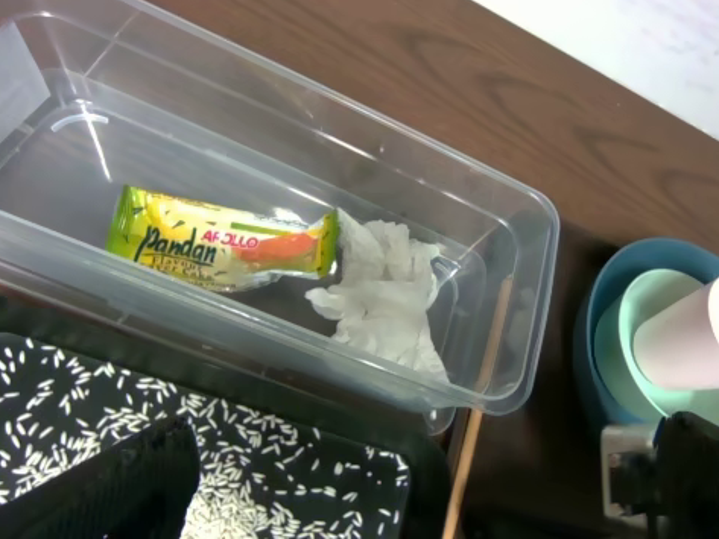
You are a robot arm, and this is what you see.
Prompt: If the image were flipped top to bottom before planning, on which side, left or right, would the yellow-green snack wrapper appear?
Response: left

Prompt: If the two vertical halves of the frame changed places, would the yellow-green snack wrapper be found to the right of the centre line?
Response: yes

